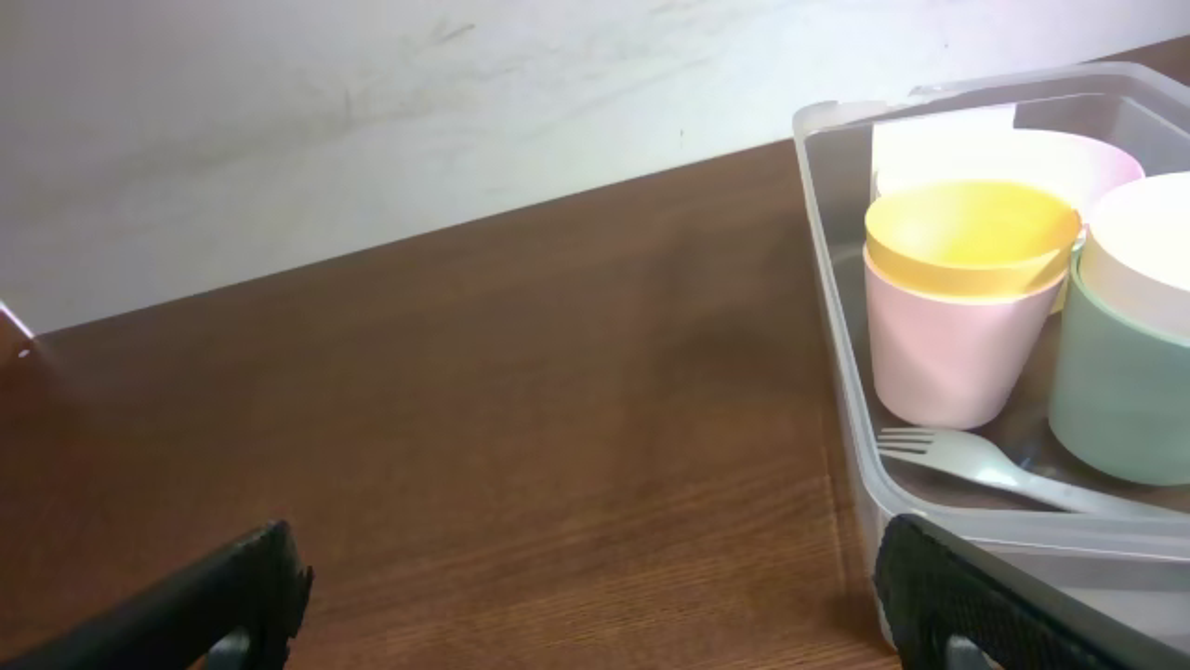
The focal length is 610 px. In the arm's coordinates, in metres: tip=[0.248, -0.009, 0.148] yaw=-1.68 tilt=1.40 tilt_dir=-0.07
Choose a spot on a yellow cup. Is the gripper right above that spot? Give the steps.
Yellow cup: pixel (969, 220)
Spot straight below the gripper: below the picture
Error right in the picture ≈ 0.155 m
Error up in the picture ≈ 0.189 m
Picture right, in the arm's axes = (cos(yaw), sin(yaw)) = (cos(-1.68), sin(-1.68)) = (-0.109, -0.994)
Picture up, in the arm's axes = (-sin(yaw), cos(yaw)) = (0.994, -0.109)
Move = error right × picture right + error up × picture up = 0.155 × (-0.109, -0.994) + 0.189 × (0.994, -0.109) = (0.171, -0.175) m
New position = tip + move = (0.248, -0.009) + (0.171, -0.175) = (0.419, -0.184) m
Length of the move = √(0.171² + (-0.175)²) = 0.245 m
Lined up (within 0.02 m)? 0.245 ≥ 0.02, so no
